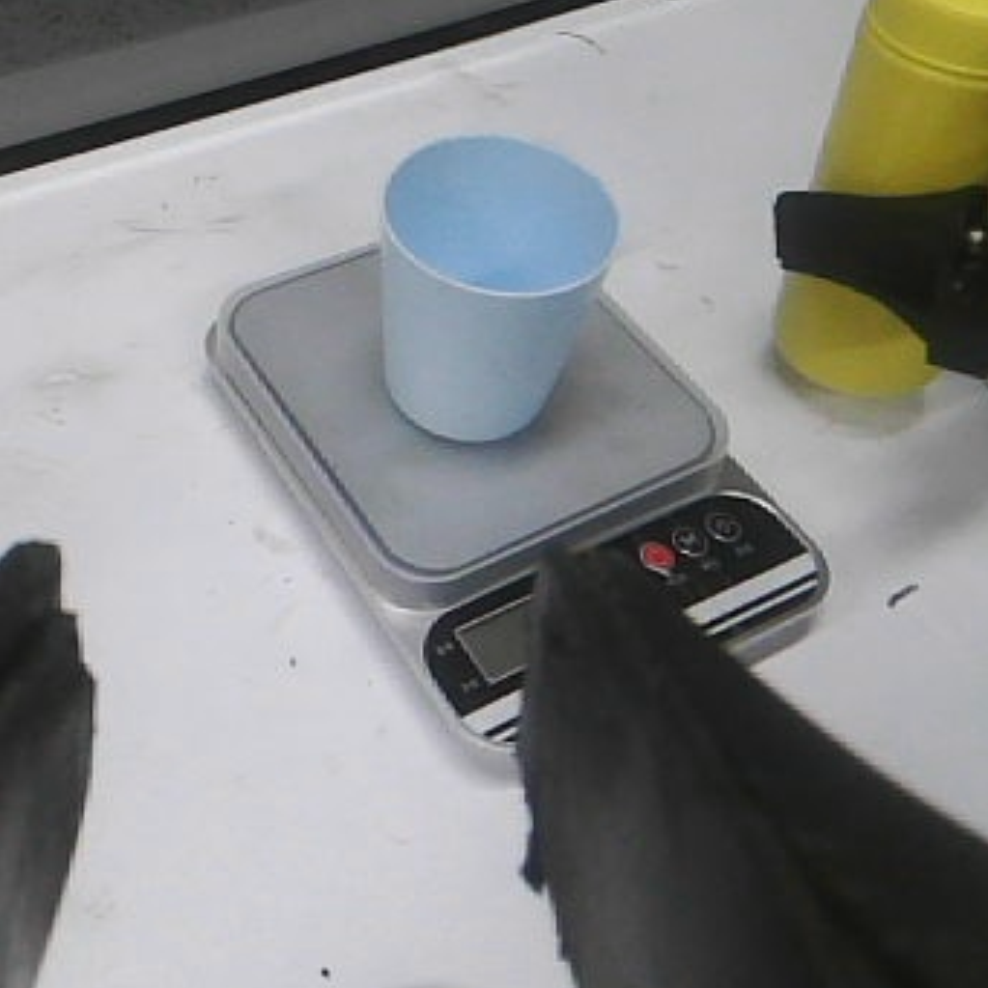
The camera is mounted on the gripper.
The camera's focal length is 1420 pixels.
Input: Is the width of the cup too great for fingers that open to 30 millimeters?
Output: yes
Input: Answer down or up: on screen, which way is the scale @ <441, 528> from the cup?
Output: down
